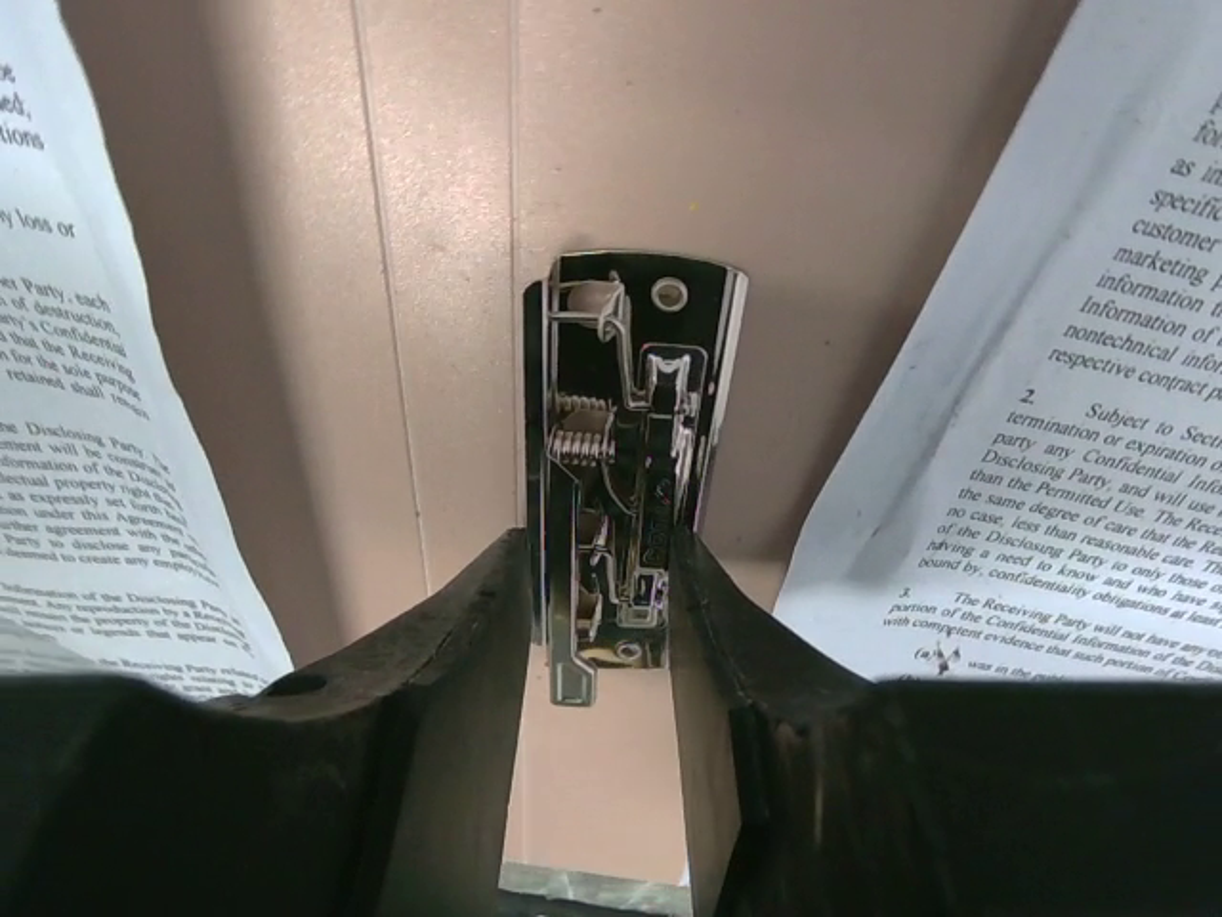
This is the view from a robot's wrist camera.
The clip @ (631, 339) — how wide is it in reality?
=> 3.3 cm
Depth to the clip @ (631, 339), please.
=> 12.2 cm
